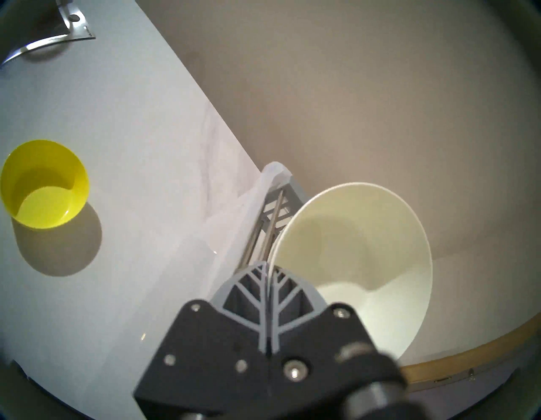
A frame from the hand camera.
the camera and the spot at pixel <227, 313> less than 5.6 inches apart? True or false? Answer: True.
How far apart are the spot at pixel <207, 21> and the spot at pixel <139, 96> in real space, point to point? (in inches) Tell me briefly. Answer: My estimate is 22.9 inches.
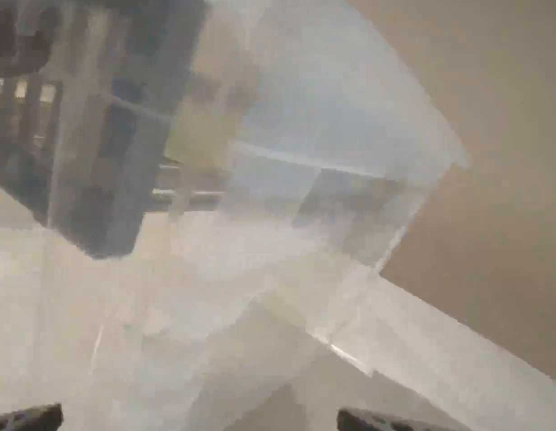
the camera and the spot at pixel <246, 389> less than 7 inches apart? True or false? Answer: False.
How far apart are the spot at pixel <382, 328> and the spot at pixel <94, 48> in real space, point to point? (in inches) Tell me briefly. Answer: My estimate is 21.5 inches.
